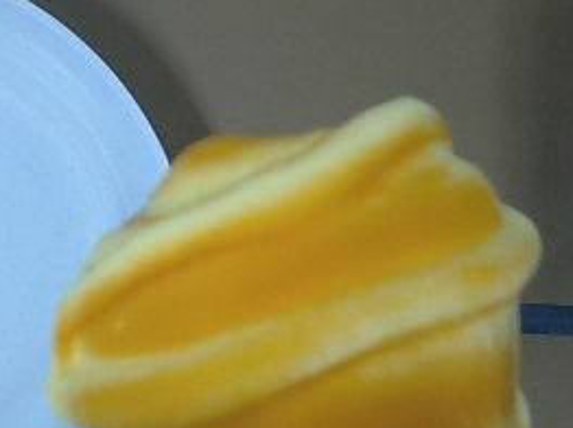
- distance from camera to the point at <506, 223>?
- about 12.7 cm
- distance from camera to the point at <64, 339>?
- about 12.5 cm
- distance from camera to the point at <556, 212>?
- about 33.6 cm
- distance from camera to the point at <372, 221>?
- about 12.0 cm
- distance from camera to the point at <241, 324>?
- about 11.6 cm
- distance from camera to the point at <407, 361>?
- about 11.8 cm
